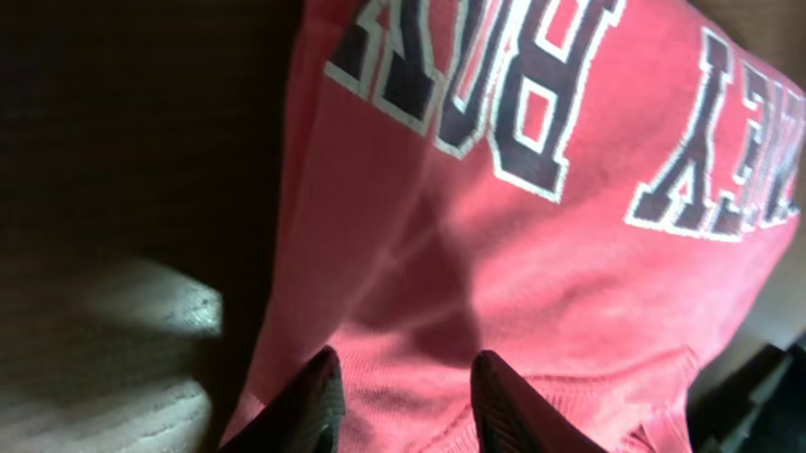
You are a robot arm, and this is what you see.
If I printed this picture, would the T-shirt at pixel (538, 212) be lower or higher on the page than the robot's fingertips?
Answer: The T-shirt at pixel (538, 212) is higher in the picture.
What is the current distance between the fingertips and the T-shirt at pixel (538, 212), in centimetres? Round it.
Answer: Around 6 centimetres, I'd say.
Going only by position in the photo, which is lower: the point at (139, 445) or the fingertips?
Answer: In the photo, the point at (139, 445) appears lower than the fingertips.
